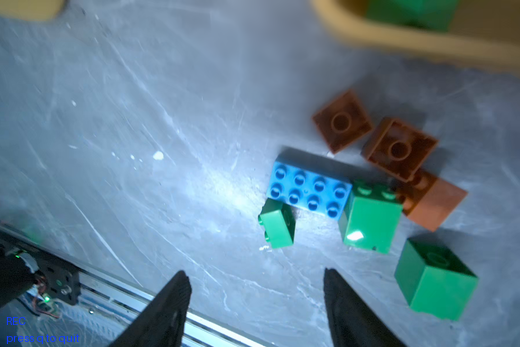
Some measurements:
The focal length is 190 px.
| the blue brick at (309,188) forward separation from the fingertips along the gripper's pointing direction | 74 mm. |
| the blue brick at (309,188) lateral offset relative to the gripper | Right 48 mm. |
